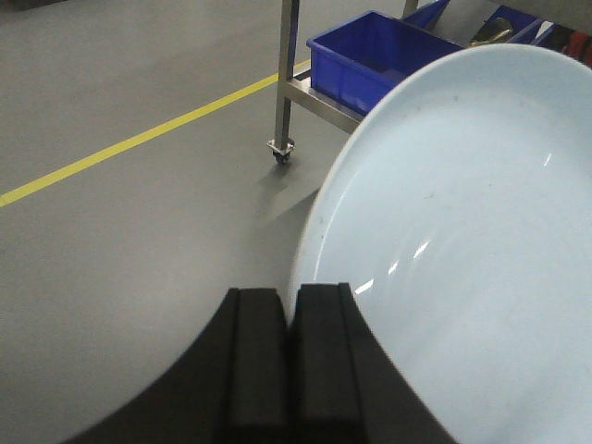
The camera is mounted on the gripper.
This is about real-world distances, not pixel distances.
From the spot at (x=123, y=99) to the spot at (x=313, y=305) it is two hundred twelve centimetres.
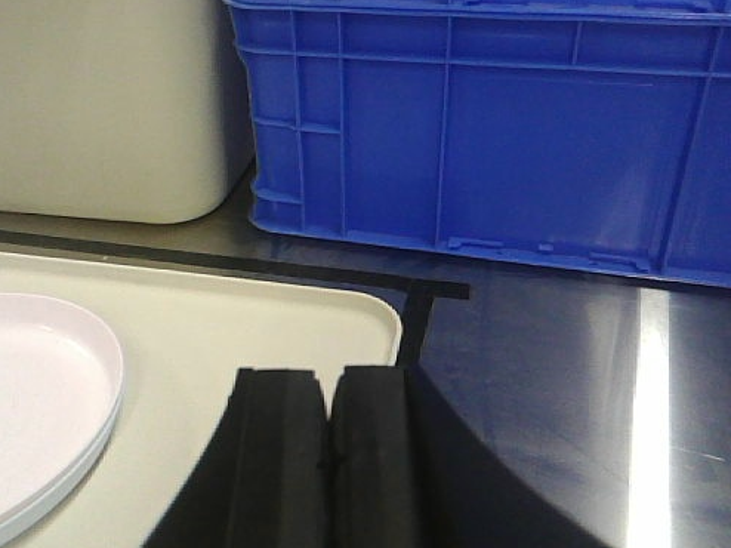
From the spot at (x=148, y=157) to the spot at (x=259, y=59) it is eleven centimetres.
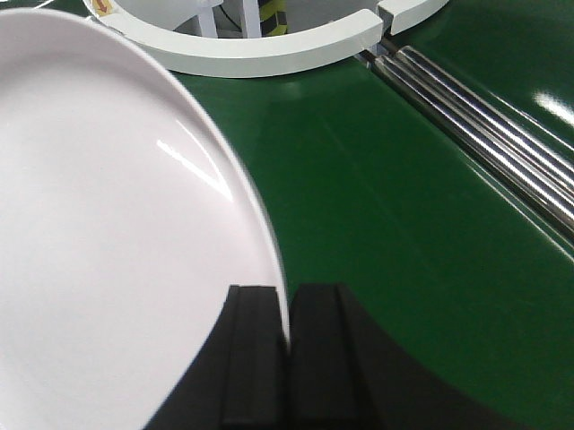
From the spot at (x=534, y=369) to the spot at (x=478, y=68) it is thirty-nine centimetres.
